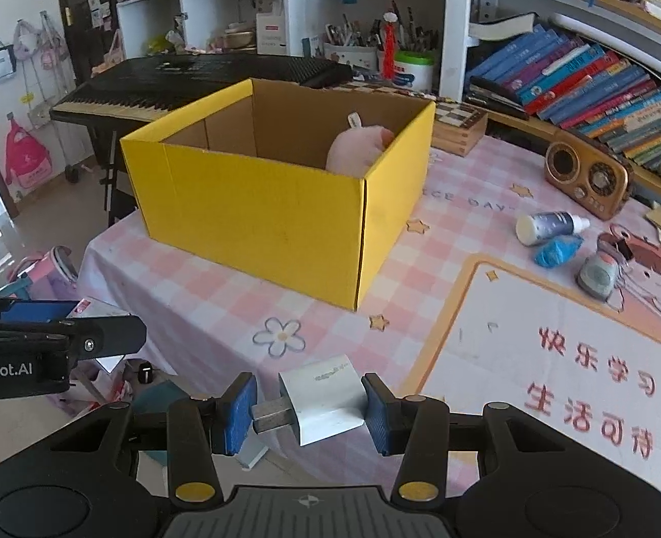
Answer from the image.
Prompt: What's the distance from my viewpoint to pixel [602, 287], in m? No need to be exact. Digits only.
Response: 0.31

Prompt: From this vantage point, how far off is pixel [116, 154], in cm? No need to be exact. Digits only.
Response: 116

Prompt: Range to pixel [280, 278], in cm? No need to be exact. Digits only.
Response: 31

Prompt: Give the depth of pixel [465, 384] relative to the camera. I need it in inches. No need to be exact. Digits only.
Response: 10

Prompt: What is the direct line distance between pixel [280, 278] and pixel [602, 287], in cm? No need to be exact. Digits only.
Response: 31

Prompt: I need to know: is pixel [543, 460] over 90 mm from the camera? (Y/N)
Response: N

